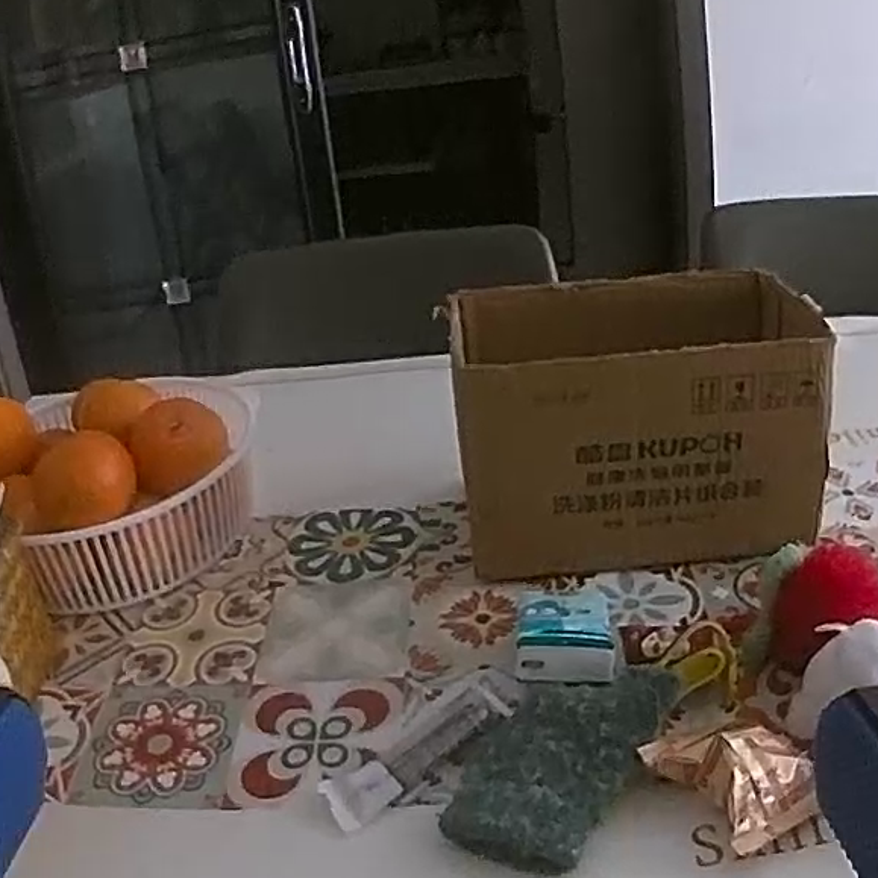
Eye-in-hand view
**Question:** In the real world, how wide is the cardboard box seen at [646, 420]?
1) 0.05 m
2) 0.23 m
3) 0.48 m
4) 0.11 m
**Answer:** 2) 0.23 m

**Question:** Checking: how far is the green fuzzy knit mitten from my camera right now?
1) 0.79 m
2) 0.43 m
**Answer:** 2) 0.43 m

